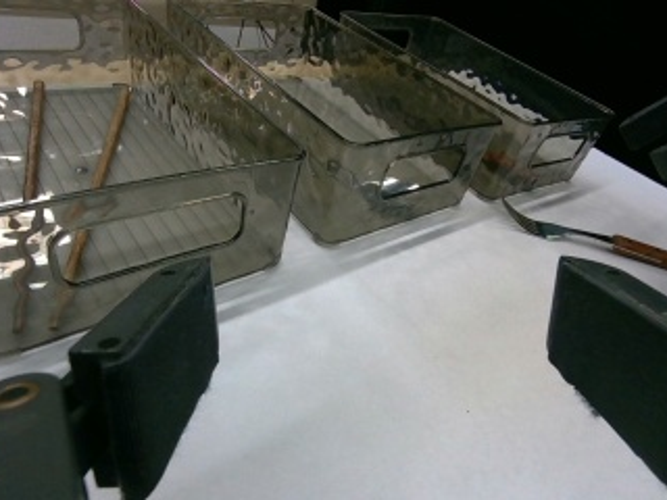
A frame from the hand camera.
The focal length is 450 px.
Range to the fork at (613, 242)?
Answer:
37.1 centimeters
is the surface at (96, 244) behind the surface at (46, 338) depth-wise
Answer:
Yep
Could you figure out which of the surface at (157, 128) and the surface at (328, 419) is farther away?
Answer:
The surface at (157, 128)
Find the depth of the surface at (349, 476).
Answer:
18.7 centimeters
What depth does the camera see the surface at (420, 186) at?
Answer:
33.7 centimeters
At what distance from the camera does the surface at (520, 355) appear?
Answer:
26.1 centimeters
